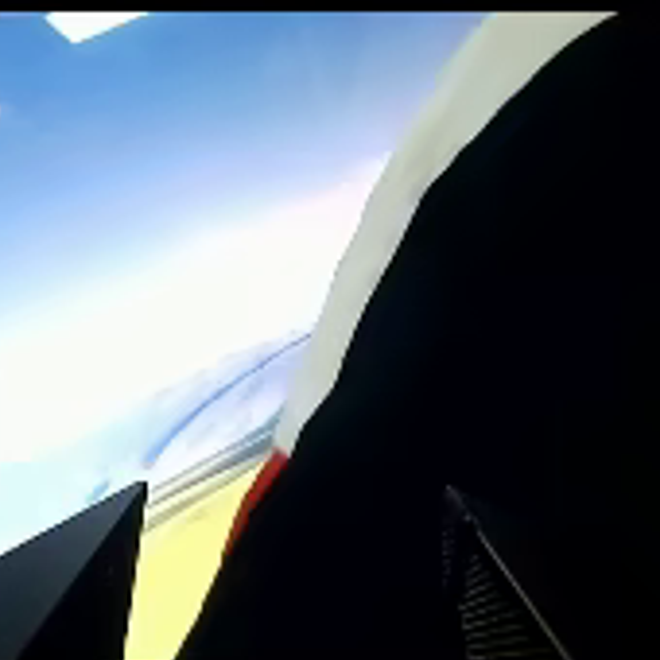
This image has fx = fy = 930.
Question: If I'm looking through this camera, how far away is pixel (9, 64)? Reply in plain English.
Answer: Roughly 75.9cm.

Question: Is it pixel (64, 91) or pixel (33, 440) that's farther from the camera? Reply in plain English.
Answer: The more distant is pixel (64, 91).

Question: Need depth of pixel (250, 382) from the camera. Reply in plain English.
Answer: 66.3cm.

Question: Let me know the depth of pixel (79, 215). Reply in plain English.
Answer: That's 70.5cm.

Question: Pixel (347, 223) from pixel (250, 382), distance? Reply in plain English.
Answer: Approximately 16.9cm.

